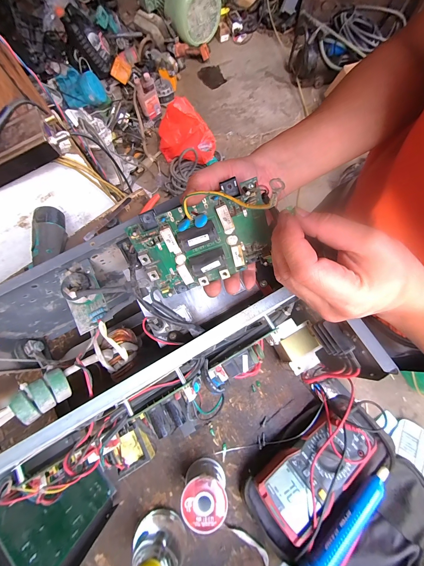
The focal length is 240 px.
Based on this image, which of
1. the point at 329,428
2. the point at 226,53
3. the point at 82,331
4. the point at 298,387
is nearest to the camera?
the point at 82,331

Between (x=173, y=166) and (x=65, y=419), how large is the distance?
1448 mm

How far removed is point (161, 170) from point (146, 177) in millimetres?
100

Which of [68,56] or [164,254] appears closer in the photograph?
[164,254]

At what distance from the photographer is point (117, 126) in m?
1.49

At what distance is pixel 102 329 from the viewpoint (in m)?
0.27

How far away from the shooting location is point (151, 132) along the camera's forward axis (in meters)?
1.55

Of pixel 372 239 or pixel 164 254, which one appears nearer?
pixel 372 239

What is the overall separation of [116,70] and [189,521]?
6.701 ft

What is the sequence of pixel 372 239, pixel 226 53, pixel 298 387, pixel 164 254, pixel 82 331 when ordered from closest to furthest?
1. pixel 372 239
2. pixel 164 254
3. pixel 82 331
4. pixel 298 387
5. pixel 226 53

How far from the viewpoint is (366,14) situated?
1396mm

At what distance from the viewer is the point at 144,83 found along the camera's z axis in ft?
4.48

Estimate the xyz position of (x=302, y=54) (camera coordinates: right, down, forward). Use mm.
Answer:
(545, -1383, 1465)

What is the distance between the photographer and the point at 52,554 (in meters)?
0.25

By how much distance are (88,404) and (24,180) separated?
42.4 centimetres

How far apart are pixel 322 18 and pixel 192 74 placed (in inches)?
33.01

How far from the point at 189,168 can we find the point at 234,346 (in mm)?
1357

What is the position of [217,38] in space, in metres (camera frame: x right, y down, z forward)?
(0.036, -1.739, 1.724)

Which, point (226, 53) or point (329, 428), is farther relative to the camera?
point (226, 53)

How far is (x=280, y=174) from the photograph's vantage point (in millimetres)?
267

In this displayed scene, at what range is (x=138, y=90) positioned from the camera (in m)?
1.41

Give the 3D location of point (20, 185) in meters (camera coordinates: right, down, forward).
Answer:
(-0.351, -0.178, 0.442)

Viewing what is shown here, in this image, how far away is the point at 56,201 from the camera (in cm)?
50.3
